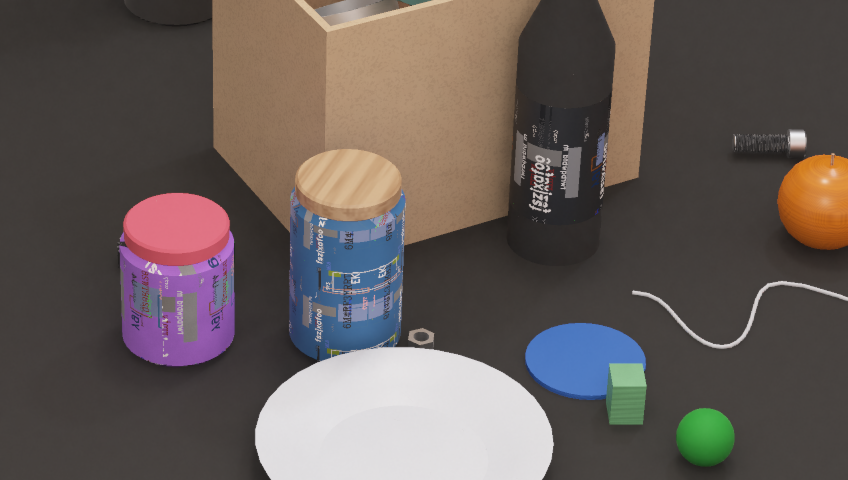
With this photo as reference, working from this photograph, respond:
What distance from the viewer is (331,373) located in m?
2.186

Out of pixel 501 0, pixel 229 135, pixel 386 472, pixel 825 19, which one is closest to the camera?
pixel 386 472

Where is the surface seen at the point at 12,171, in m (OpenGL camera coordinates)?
(-0.343, 0.057, -2.431)

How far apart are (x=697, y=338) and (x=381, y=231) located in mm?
280

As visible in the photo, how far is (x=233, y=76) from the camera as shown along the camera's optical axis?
2392 mm

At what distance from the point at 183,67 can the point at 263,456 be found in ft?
1.901

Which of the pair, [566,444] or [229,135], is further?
[229,135]

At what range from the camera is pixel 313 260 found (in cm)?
217.2

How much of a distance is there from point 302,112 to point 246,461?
0.308m

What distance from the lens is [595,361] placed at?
2235mm

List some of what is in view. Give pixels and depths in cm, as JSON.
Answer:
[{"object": "jar", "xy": [346, 254], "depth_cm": 216.0}]

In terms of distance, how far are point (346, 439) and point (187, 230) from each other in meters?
0.197

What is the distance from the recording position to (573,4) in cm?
222.9

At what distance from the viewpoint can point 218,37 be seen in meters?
2.399

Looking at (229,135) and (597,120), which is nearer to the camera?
(597,120)

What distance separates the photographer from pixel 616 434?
2169 mm

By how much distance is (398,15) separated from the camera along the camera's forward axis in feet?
7.323

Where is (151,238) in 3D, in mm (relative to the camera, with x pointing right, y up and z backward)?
(-203, 1, -2166)
